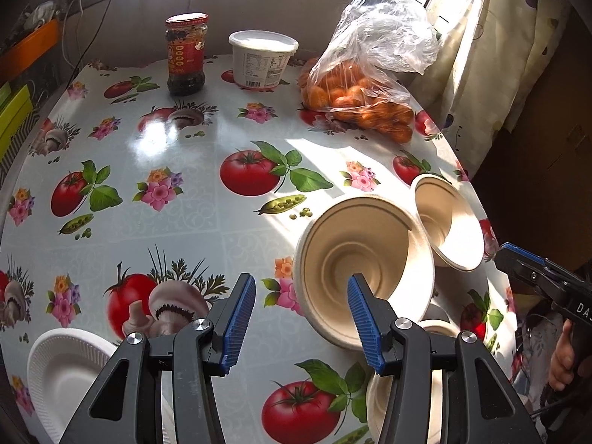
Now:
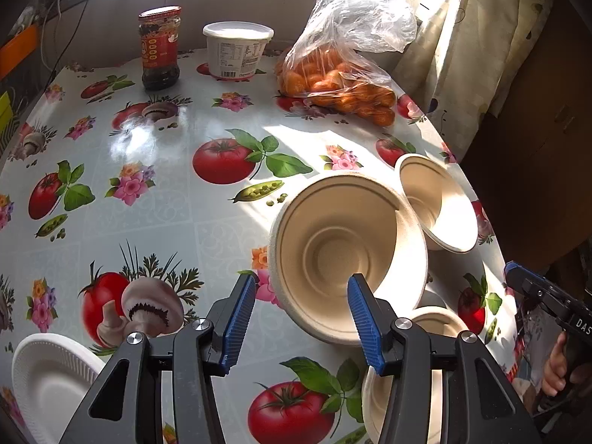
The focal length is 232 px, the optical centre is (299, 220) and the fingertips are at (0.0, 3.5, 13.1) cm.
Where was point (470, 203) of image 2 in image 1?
[478, 223]
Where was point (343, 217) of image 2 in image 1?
[361, 234]
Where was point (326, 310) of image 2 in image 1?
[340, 317]
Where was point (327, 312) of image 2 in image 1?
[341, 320]
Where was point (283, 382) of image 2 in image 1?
[297, 381]
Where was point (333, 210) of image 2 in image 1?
[352, 228]
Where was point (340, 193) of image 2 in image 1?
[360, 213]
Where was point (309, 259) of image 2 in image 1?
[327, 271]
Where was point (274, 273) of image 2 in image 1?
[298, 284]
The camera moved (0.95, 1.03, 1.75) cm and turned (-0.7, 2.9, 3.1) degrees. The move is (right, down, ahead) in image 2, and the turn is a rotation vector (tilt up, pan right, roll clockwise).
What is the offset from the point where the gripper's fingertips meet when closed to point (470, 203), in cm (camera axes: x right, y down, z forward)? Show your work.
In image 1: (478, 223)
Lens distortion: too large to triangulate
Estimated depth ≈ 24.0 cm
Right of the camera ≈ 22.1 cm
Down from the camera ≈ -2.2 cm
Offset = (right, down, depth) − fingertips = (22.1, -2.2, 24.0) − (0.0, 3.5, 13.1) = (22.1, -5.7, 10.9) cm
Between the fingers? no
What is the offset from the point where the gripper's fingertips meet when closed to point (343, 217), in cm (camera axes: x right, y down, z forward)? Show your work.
In image 1: (361, 234)
Lens distortion: small
Corrected for the turn = (361, 234) rotated by (0.7, -2.9, -3.1) degrees = (349, 228)
Disparity in y = 228 − 217 = 11 px
Pixels from centre = 228 − 220 = 8 px
Depth = (focal length × move down − pixels from centre × move ahead) / disparity = (232 × 1.03 − 8 × 1.75) / 11 = (238.96 − 14) / 11 = 224.96 / 11 = 20.5 cm
Right of the camera = (x − centre x) × depth / focal length = (343 − 299) × 20.5 / 232 = 3.9 cm
Down from the camera = (y − centre y) × depth / focal length = (217 − 220) × 20.5 / 232 = -0.3 cm
Offset = (right, down, depth) − fingertips = (3.9, -0.3, 20.5) − (0.0, 3.5, 13.1) = (3.9, -3.8, 7.4) cm
Between the fingers? no
